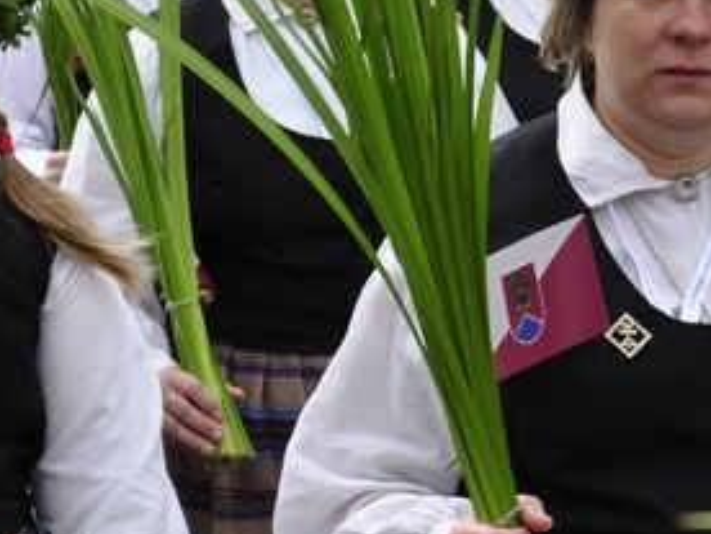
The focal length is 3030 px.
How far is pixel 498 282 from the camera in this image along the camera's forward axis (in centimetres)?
317

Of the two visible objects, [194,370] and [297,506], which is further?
[194,370]

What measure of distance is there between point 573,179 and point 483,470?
0.36 m

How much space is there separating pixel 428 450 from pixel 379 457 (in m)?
0.05

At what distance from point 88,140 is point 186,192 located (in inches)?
8.3

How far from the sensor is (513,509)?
3065mm

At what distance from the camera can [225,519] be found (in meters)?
4.62

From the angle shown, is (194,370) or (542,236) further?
(194,370)

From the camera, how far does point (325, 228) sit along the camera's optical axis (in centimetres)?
456

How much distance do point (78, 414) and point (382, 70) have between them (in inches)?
19.2

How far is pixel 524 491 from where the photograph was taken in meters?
3.18

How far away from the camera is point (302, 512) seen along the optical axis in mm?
3213

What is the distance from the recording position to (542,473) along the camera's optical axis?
10.3ft

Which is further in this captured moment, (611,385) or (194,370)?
(194,370)

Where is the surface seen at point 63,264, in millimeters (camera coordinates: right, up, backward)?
(-307, 3, -3194)

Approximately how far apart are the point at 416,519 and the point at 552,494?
0.48 feet

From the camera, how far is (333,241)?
4.57 meters

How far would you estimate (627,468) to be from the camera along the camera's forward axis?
313 cm

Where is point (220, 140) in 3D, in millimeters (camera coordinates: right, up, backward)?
(-202, 188, -4520)

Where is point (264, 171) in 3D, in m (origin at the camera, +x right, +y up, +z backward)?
(-0.14, 0.14, -4.52)

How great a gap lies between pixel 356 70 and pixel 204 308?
5.28 feet
